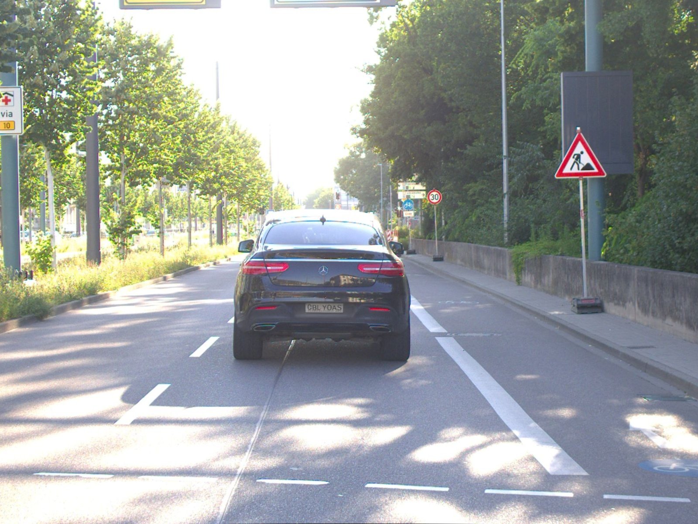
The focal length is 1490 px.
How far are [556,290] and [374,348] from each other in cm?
1542

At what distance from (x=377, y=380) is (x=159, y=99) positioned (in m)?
28.6

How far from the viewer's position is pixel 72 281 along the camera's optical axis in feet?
101

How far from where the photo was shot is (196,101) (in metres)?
52.4

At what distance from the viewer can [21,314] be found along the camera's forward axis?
21.9 meters

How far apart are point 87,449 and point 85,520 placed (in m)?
2.73

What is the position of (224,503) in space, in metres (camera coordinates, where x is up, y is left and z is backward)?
(-1.38, 0.72, -8.61)

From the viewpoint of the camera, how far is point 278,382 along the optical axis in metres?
15.2

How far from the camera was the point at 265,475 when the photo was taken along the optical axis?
951 centimetres

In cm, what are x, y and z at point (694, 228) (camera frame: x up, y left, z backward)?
(50, -524, -2268)

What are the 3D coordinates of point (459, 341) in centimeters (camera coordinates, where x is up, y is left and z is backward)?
(-108, -151, -2053)

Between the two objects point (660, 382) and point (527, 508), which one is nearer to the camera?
point (527, 508)

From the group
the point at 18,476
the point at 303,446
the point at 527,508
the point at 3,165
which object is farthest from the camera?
the point at 3,165

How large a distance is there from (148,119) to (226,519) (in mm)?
35451

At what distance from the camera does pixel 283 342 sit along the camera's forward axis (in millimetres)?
16597

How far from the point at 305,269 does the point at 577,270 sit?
1362 cm

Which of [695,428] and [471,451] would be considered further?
[695,428]

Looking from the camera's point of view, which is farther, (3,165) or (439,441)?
(3,165)

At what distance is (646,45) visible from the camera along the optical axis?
1194 inches

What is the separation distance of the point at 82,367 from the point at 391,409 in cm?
491

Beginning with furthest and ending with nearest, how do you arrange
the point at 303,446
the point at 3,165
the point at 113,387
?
1. the point at 3,165
2. the point at 113,387
3. the point at 303,446

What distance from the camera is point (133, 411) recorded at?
12838 mm

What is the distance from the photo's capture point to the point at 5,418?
1232cm
